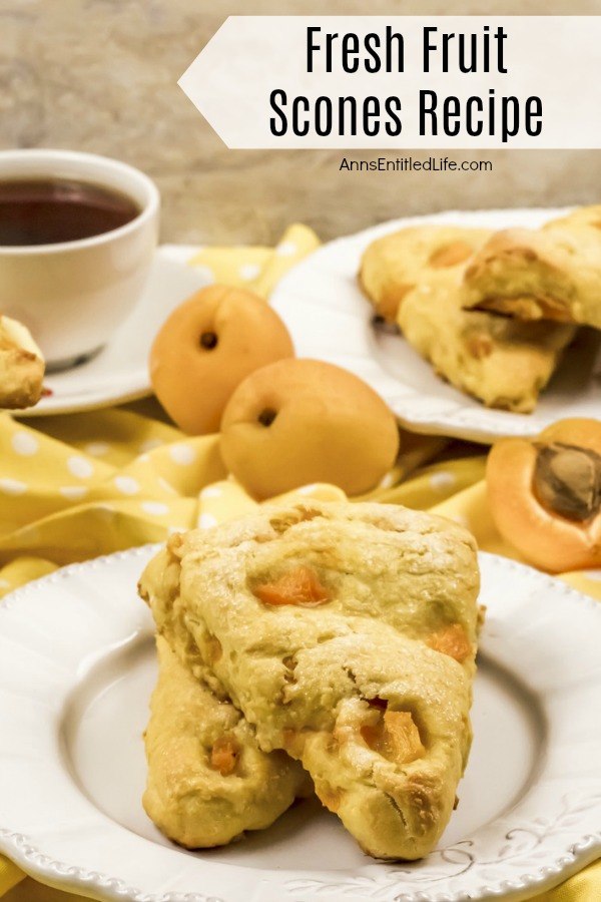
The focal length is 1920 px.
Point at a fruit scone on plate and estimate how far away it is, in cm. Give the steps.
Pixel: (339, 652)
Edge pixels: (233, 523), (453, 806)
Size in the image = sqrt((453 - 233)^2 + (806 - 523)^2) = 358 px
Real size: about 9.8 cm
Distance from the camera = focal length * real size / size in the image = 1920 * 9.8 / 358 = 52.6 cm
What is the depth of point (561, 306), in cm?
69.6
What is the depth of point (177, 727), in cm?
52.6
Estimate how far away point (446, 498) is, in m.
0.693
